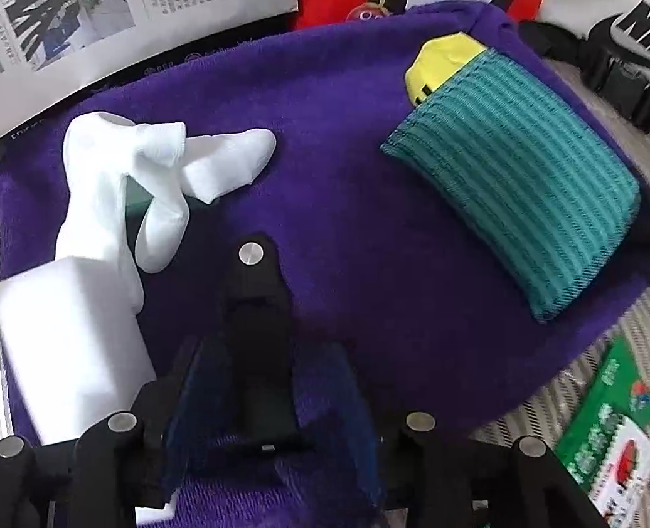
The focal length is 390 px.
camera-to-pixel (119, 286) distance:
12 cm
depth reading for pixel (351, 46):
21 cm
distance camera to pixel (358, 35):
20 cm
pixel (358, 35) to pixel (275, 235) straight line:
14 cm
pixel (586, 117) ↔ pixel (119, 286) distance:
27 cm
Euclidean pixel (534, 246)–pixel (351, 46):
15 cm
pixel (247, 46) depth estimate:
19 cm
